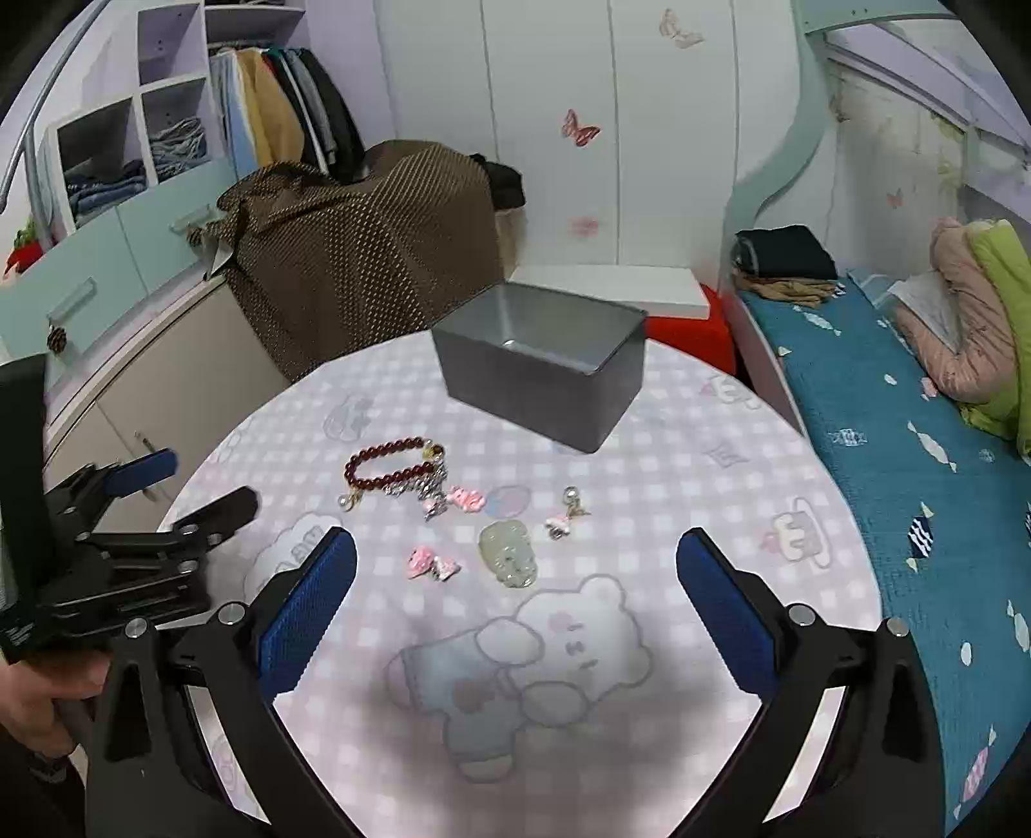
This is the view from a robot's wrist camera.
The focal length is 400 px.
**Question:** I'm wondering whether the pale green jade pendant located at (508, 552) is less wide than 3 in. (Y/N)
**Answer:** Y

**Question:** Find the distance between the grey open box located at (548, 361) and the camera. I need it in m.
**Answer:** about 0.240 m

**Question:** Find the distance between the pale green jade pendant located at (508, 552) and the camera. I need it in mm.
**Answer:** about 219 mm

